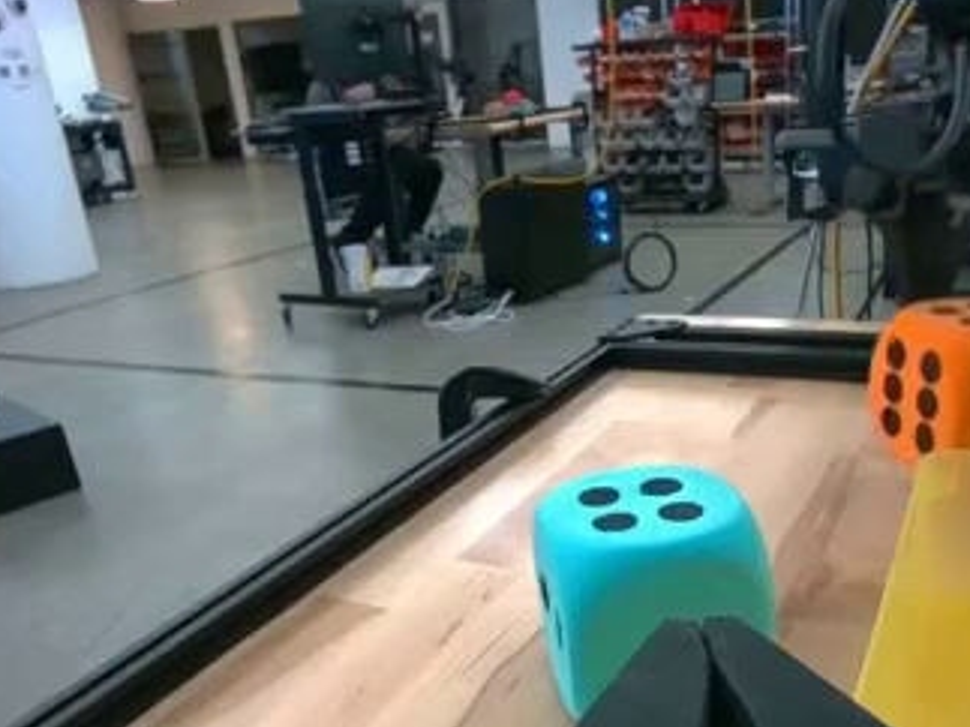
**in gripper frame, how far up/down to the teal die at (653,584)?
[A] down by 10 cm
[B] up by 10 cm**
[A]

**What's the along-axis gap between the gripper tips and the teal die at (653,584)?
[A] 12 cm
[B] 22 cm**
[B]

